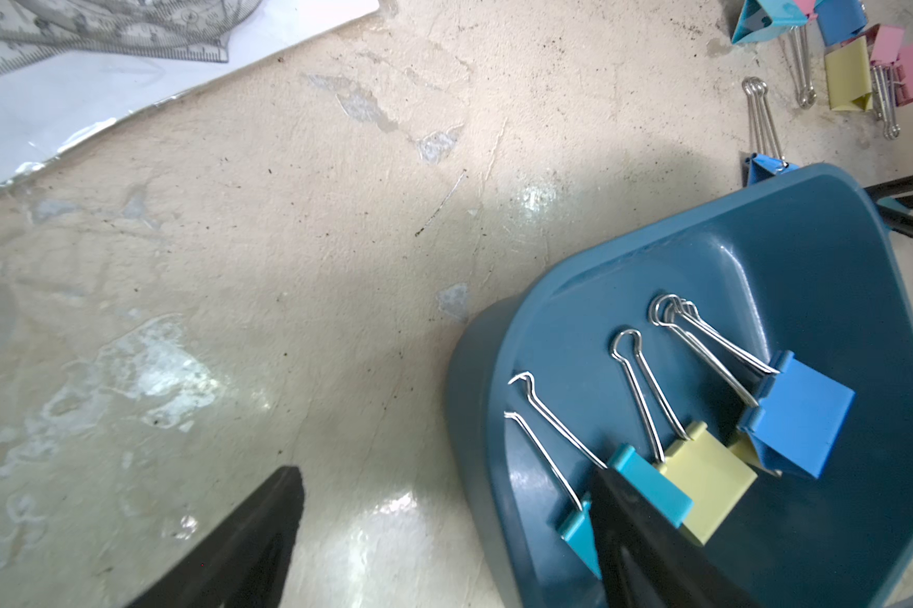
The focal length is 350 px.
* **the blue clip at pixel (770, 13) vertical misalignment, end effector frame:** 5.4 inches up.
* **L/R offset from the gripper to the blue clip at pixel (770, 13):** 8.4 inches right.
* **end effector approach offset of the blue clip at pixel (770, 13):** 8.9 inches.
